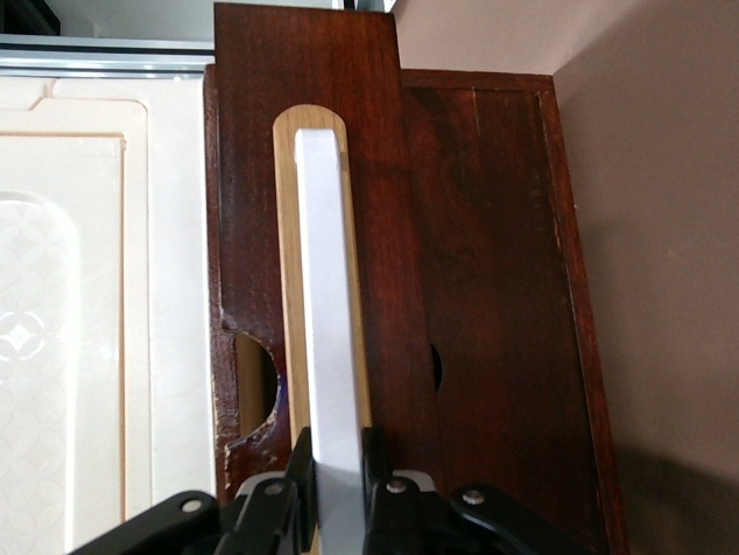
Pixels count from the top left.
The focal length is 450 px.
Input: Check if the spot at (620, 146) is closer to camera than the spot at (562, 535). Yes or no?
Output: No
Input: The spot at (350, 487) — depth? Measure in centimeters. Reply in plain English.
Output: 13.6 cm from the camera.
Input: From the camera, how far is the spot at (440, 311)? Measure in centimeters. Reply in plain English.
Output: The depth is 24.3 cm.
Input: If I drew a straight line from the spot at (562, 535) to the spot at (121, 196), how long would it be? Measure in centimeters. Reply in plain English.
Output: Best guess: 23.6 cm.
